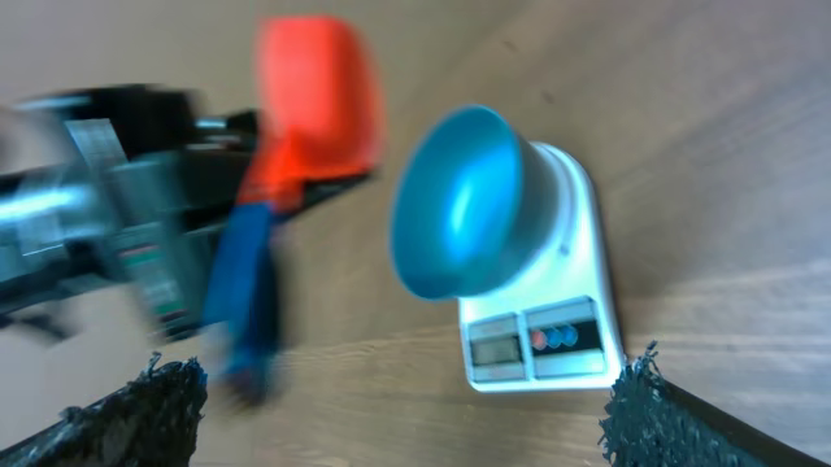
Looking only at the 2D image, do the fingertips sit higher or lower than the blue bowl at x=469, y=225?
Lower.

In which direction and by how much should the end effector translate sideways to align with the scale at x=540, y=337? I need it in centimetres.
Right 10.4 centimetres.

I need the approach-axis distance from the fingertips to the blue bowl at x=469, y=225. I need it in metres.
Approx. 0.313 metres.

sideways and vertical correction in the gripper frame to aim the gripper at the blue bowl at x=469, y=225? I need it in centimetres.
Right 5.5 centimetres, down 9.7 centimetres.

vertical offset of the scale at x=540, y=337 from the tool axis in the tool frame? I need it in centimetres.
Down 15.0 centimetres.

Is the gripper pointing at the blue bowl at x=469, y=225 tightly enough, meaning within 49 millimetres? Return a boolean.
False

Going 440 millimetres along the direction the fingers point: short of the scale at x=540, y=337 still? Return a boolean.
False

